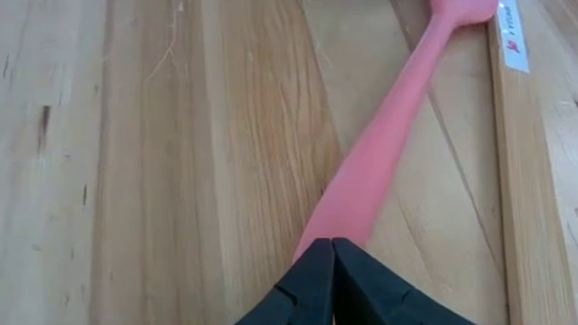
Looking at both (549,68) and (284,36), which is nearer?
(284,36)

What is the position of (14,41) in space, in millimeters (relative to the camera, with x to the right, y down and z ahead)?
(-92, -40, 136)

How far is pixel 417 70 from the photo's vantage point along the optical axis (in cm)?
15.9

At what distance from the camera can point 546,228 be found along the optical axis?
0.447 feet

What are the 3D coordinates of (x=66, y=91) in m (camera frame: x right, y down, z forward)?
(-0.071, -0.023, 0.129)

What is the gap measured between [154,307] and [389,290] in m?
0.062

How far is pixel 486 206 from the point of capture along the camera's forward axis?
137mm

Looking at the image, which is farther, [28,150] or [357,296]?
[28,150]

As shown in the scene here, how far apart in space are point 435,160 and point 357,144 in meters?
0.031

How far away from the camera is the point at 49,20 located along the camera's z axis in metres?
0.143

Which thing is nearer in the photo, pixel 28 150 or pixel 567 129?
pixel 28 150

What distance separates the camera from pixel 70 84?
131 millimetres

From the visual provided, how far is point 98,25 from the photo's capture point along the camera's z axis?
0.147 meters

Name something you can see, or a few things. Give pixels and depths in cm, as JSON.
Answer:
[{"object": "pink spatula", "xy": [390, 147], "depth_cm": 13.7}]

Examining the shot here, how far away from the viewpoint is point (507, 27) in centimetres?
18.5

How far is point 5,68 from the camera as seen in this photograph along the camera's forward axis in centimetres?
12.9

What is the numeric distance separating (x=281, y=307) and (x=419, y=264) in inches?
2.75

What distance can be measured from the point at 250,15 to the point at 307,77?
0.123ft
